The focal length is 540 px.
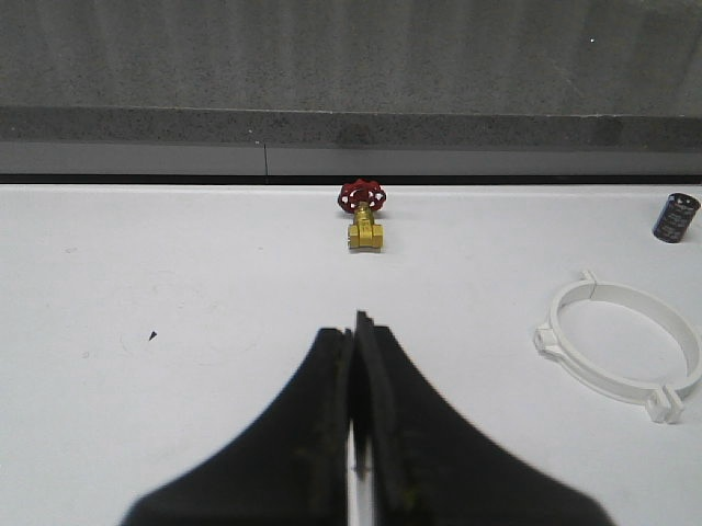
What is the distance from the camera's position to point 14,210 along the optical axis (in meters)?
0.578

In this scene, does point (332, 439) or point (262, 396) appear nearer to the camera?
point (332, 439)

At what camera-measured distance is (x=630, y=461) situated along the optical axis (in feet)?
1.241

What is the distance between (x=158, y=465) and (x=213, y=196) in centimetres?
31.9

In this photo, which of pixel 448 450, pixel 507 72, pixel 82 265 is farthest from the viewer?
pixel 507 72

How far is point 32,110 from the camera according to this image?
1.832ft

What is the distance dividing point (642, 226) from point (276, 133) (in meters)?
0.414

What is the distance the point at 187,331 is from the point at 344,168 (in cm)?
27.4

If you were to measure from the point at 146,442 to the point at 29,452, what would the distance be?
77 mm

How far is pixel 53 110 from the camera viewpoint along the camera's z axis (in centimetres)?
55.9

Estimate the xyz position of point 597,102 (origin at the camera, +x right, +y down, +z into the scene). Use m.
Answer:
(0.277, -0.154, 0.612)

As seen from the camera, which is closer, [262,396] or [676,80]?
[262,396]

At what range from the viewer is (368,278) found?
517 mm

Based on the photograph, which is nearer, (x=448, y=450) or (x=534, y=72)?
(x=448, y=450)

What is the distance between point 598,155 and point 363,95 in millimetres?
287

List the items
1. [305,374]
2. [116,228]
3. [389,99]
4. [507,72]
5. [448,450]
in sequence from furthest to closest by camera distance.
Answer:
[507,72]
[389,99]
[116,228]
[305,374]
[448,450]

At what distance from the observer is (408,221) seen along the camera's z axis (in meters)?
0.590

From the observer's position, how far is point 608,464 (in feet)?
1.238

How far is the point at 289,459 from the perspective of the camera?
0.228 ft

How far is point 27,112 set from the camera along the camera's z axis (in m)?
0.560

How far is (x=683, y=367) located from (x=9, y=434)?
0.517 metres

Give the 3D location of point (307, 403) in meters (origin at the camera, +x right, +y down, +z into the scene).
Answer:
(-0.007, 0.027, 0.087)

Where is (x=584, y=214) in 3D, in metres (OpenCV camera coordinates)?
(0.262, -0.028, 0.611)
